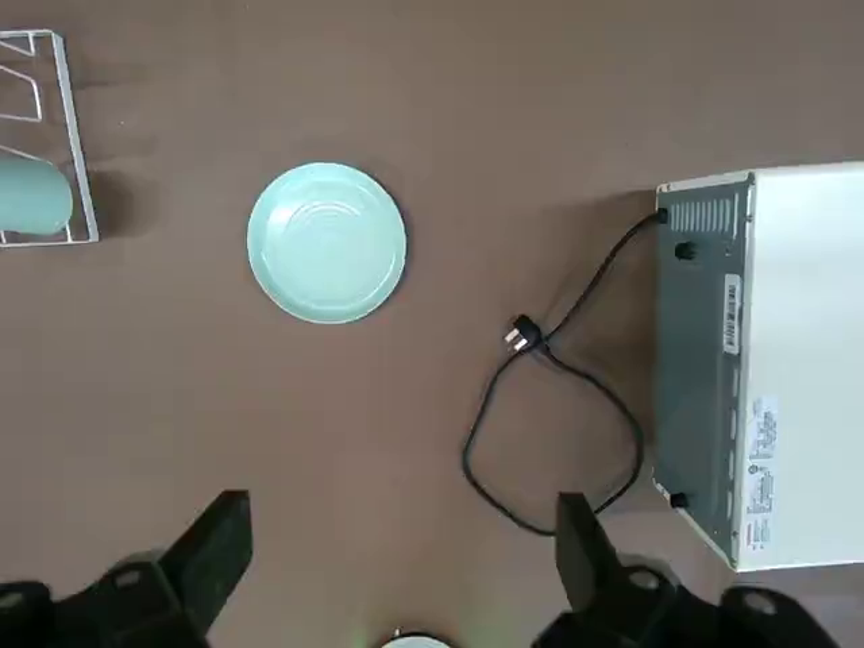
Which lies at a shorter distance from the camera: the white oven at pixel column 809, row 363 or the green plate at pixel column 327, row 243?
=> white oven
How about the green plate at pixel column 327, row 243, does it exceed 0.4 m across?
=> No.
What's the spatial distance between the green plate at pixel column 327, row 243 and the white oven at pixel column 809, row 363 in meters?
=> 0.497
